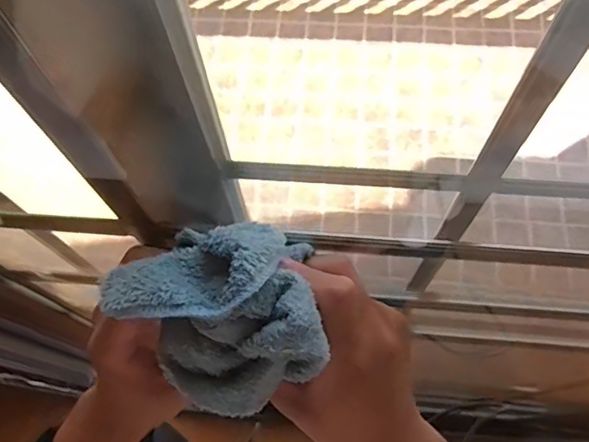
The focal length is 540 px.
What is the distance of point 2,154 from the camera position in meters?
2.23

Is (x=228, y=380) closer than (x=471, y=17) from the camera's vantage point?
Yes

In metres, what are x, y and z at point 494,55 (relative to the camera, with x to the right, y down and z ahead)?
(0.664, -0.549, 1.791)

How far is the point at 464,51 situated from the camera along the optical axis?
180.9 cm

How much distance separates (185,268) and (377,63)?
1658 millimetres

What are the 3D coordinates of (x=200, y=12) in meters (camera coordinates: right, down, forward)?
(-0.326, -0.726, 1.878)

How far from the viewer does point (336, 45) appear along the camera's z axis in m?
1.84

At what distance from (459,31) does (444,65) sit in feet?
0.57

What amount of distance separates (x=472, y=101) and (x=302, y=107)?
0.54m

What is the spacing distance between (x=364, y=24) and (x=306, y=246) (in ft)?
5.74

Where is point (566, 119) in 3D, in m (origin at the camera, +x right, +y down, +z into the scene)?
(0.920, -0.344, 1.826)

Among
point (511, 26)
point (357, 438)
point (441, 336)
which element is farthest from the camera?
point (511, 26)

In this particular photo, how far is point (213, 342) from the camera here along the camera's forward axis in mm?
256

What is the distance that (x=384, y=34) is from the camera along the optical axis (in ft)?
6.10

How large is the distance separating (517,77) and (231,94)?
928mm

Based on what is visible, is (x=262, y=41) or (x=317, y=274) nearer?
(x=317, y=274)

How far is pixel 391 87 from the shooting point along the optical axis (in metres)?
1.75

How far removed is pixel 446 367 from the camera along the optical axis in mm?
1369

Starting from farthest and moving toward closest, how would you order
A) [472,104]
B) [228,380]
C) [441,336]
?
[472,104], [441,336], [228,380]

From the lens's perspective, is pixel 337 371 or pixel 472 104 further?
pixel 472 104

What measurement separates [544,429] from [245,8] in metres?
1.60

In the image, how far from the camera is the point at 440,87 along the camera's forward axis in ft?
5.73

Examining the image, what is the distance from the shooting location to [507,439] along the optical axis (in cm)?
134.2
